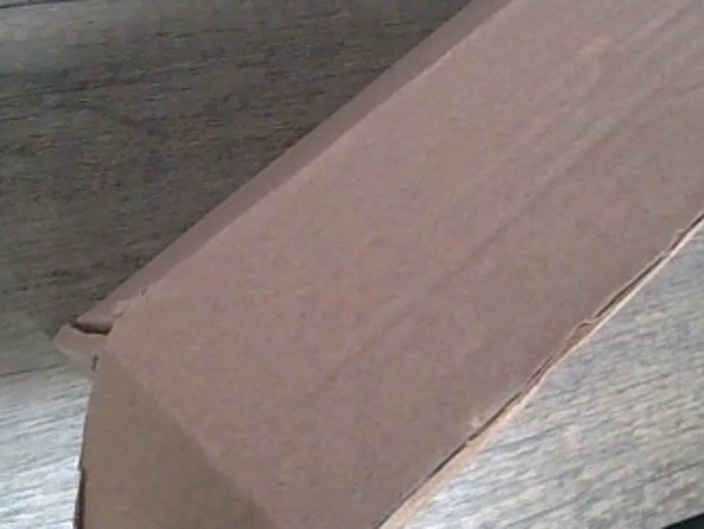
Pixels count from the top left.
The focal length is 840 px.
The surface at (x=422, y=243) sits 4.4 inches from the camera.
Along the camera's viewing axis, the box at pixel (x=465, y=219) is 4.4 inches out.
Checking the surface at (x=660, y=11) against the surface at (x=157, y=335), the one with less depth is the surface at (x=157, y=335).
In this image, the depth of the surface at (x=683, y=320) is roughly 10.7 inches.
